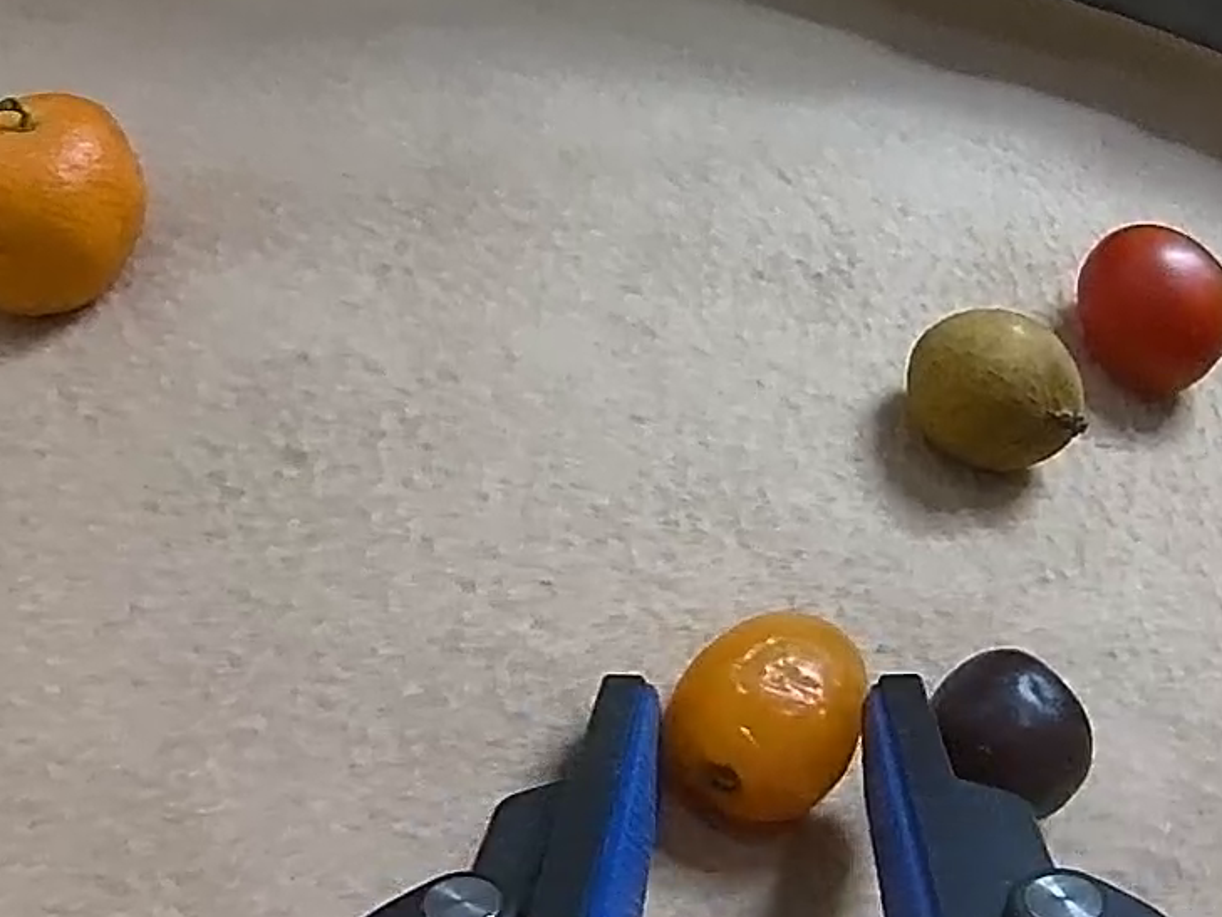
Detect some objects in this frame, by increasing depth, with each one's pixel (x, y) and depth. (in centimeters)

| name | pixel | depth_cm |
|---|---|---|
| orange fruit | [765, 720] | 11.6 |
| dark purple grape | [1004, 720] | 12.6 |
| olive green fruit | [989, 389] | 15.7 |

